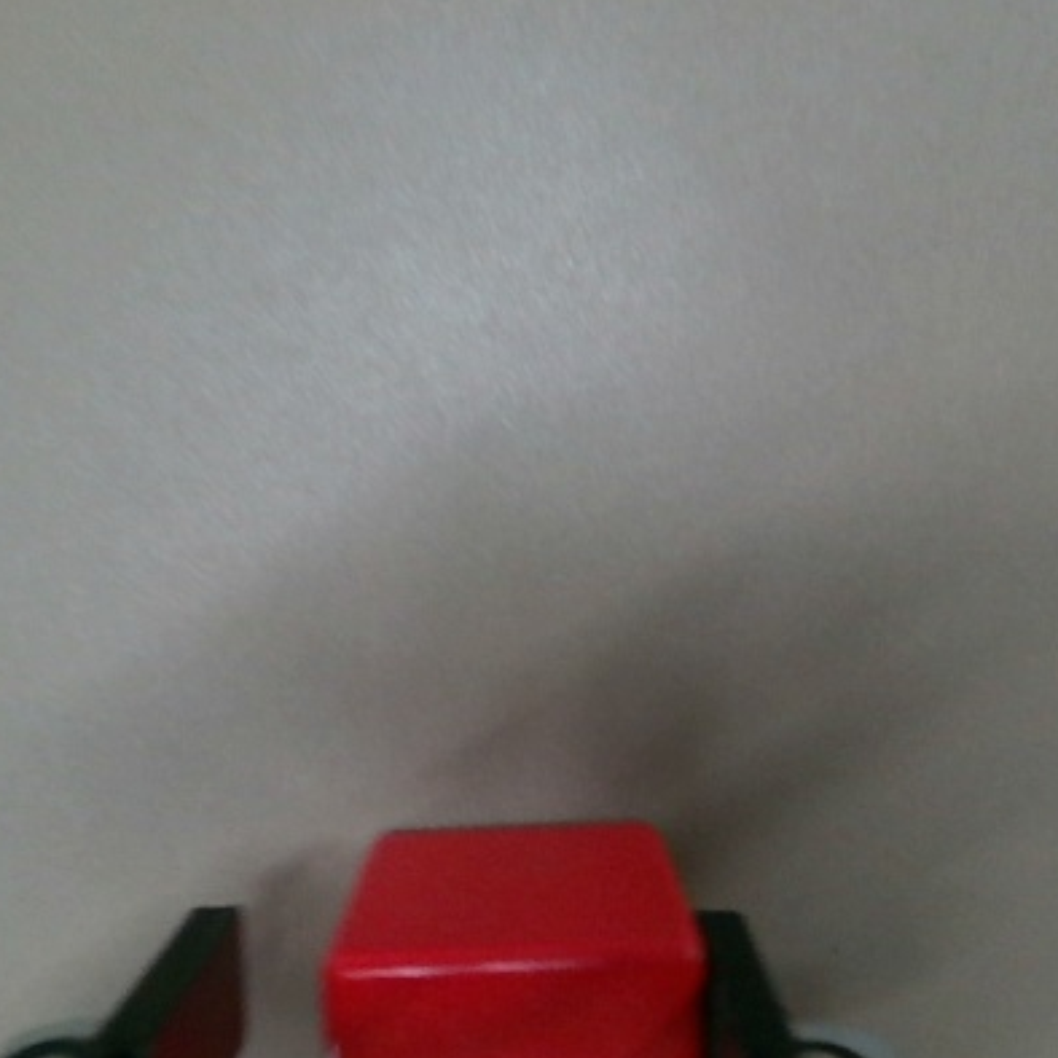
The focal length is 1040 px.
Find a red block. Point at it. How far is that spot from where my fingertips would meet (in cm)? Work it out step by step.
Where the fingertips would meet: pixel (466, 955), depth ≈ 16.4 cm
Red block: pixel (514, 968), depth ≈ 12.6 cm
Forward = object depth - fingertip depth = 12.6 - 16.4 = -3.8 cm
Right of the fingertips ≈ 0.8 cm
Down from the fingertips ≈ -1.3 cm
Distance = √(forward² + right² + down²) = √((-3.8)² + 0.8² + (-1.3)²) = 4.1 cm
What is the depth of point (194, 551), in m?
0.17
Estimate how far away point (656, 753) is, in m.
0.17
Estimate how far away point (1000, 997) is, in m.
0.17
